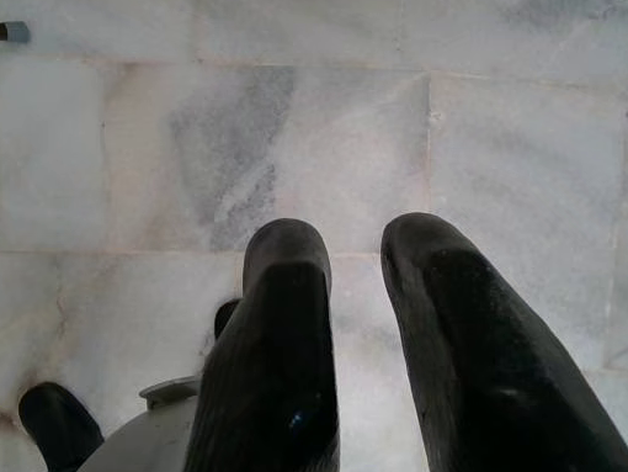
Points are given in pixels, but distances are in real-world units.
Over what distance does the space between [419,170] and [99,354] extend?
48.3 cm

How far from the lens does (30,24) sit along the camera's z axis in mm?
627

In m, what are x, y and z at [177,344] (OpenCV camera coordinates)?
(-0.178, 0.141, 0.631)

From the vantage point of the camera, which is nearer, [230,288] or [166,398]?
[166,398]

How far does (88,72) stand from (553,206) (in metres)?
0.649

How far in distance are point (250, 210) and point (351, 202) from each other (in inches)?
5.24

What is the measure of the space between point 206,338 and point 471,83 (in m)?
0.488

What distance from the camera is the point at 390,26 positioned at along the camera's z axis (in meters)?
0.649

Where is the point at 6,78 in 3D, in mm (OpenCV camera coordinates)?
(-411, -210, 624)

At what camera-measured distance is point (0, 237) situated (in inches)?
24.23

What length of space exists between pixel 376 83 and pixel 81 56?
1.296 ft

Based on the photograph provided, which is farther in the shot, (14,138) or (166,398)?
(14,138)

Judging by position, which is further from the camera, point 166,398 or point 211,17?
point 211,17

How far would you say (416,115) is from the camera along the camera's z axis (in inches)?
25.69

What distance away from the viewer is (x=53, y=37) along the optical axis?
62.8 cm

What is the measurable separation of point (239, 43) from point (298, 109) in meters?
0.117

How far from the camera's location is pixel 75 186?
2.042 ft

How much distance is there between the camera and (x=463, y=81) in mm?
658

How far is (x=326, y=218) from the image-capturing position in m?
0.644

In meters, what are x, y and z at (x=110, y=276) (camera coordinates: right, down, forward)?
(-0.266, 0.053, 0.625)

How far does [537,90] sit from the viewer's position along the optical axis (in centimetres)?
66.6
